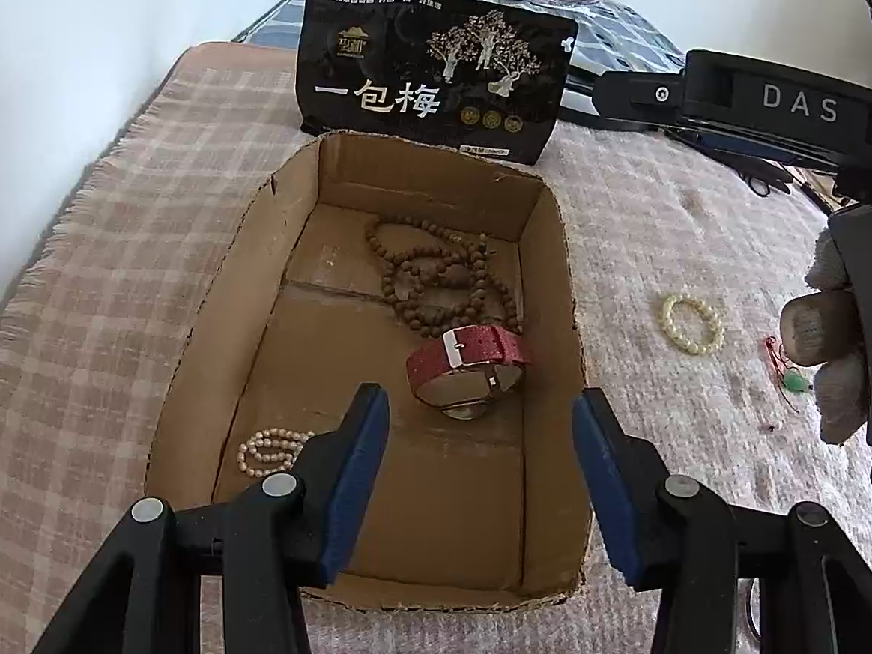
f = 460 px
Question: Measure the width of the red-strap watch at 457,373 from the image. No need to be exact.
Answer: 0.06 meters.

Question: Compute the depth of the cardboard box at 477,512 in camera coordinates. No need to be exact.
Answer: 0.21 meters.

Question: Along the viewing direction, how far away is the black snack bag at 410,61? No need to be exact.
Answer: 0.36 meters.

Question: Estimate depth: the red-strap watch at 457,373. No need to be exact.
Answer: 0.21 meters.

